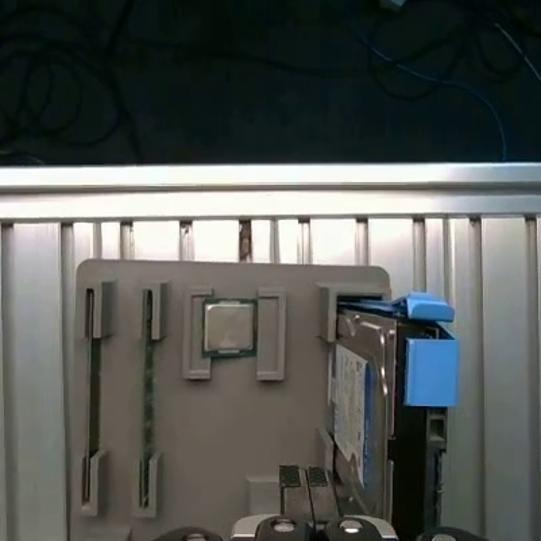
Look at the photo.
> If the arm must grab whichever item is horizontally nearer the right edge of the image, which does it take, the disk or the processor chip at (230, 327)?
the disk
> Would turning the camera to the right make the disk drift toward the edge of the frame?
no
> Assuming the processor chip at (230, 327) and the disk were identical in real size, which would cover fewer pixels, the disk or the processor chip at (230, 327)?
the processor chip
